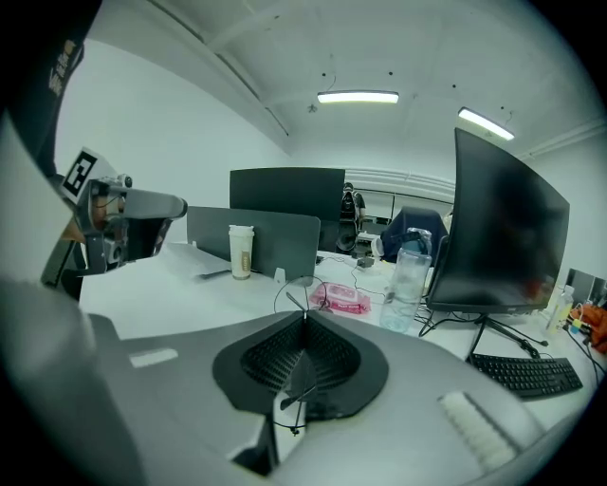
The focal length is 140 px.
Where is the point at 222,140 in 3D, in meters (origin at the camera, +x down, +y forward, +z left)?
(-1.542, 1.747, 1.269)

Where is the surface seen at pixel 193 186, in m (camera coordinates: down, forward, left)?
(-0.693, 1.500, 1.427)

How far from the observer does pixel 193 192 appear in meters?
1.50

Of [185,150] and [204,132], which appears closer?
[185,150]

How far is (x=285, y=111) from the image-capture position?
105.46 inches

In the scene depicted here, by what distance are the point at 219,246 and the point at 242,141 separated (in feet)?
7.95

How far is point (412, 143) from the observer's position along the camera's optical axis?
2.31 m

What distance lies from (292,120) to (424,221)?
3.77 meters

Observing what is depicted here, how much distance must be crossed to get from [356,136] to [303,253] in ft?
11.69

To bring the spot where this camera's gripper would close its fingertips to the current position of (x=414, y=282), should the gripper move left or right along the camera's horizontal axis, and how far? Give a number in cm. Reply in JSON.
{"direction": "right", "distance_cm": 24.9}

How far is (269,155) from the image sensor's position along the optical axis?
9.463ft

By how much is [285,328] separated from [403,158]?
3.65 meters

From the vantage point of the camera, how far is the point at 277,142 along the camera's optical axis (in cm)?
309.0

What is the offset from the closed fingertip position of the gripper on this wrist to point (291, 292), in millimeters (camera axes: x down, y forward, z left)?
(119, 346, 38)

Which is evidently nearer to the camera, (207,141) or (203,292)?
(203,292)

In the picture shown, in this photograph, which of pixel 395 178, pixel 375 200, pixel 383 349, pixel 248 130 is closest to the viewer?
pixel 383 349

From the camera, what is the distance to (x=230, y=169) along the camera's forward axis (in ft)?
6.60

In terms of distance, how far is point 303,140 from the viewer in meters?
3.33

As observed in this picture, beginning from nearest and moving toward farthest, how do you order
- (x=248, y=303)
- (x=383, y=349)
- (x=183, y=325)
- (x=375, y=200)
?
1. (x=383, y=349)
2. (x=183, y=325)
3. (x=248, y=303)
4. (x=375, y=200)

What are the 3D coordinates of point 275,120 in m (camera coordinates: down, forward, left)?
(-2.968, 2.875, 0.731)

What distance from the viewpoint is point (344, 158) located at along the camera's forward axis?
2.97 meters

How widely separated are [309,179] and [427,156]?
3404mm

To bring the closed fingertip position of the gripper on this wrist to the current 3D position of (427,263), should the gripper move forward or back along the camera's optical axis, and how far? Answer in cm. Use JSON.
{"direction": "forward", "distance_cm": 14.6}

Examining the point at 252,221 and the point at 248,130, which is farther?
the point at 248,130

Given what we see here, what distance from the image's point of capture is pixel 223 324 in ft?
0.90

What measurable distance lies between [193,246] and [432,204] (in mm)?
4179

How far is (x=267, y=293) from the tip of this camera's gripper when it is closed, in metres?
0.36
